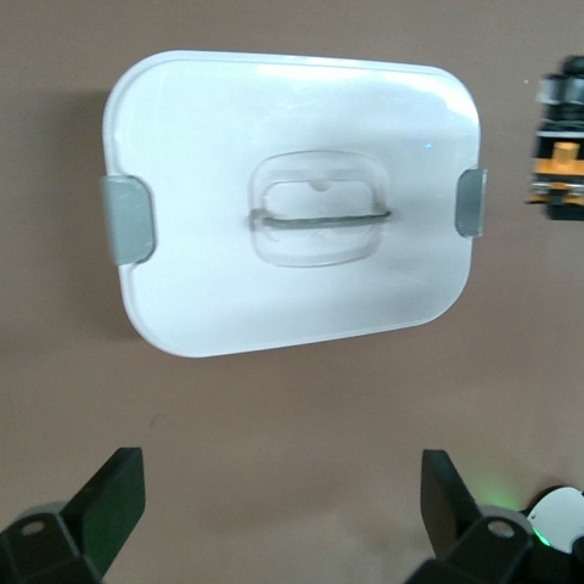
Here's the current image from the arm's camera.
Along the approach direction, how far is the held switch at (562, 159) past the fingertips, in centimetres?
12.9 cm.

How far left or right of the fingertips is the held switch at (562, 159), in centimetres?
Right: 16.1 cm.

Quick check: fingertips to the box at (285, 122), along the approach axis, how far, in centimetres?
22.5 cm.

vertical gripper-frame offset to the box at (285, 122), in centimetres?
Up: 18.2 cm.

